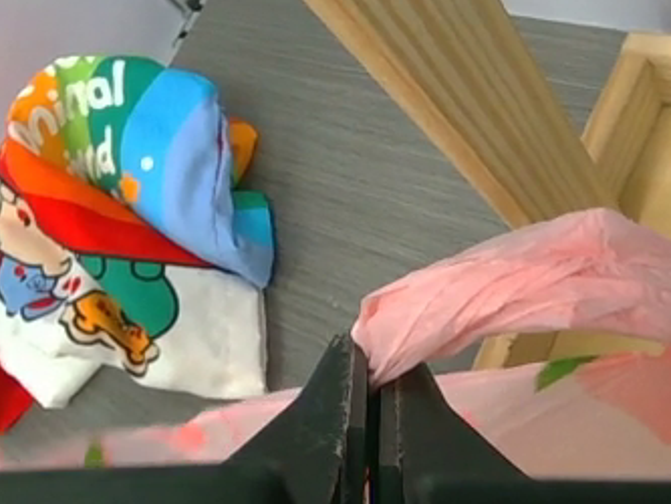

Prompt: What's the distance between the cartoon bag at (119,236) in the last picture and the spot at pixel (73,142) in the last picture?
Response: About 3.5 inches.

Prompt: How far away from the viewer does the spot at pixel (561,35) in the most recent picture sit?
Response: About 19.7 inches.

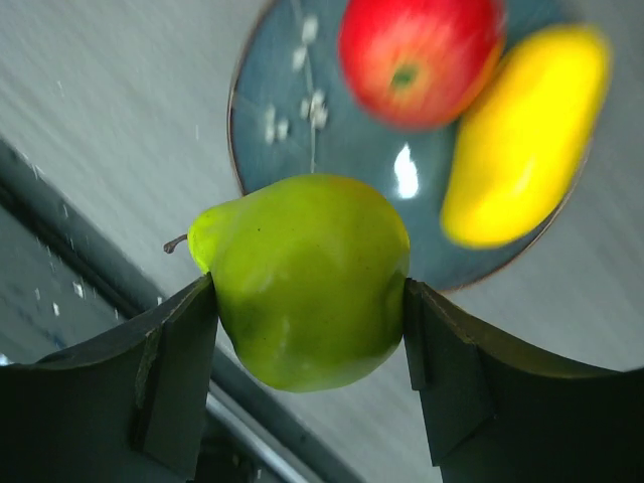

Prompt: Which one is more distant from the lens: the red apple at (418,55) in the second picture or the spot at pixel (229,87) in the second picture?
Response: The spot at pixel (229,87) in the second picture.

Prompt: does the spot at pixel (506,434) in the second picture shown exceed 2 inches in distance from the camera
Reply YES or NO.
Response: YES.

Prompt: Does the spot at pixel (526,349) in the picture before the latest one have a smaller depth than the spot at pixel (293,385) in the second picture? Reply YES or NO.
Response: NO.

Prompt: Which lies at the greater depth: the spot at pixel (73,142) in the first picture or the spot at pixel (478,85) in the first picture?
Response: The spot at pixel (73,142) in the first picture.

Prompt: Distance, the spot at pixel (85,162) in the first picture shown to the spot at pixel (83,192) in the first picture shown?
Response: About 1.2 inches.

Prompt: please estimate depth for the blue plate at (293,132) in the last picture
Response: About 9.7 inches.

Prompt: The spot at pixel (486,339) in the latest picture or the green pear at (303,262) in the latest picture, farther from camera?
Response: The green pear at (303,262) in the latest picture.

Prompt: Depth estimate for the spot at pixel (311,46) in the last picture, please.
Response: About 9.0 inches.

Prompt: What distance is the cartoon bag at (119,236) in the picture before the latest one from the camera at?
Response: About 21.1 inches.

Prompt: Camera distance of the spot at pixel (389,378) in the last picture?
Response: About 12.4 inches.

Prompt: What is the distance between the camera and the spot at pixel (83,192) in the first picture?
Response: About 21.8 inches.

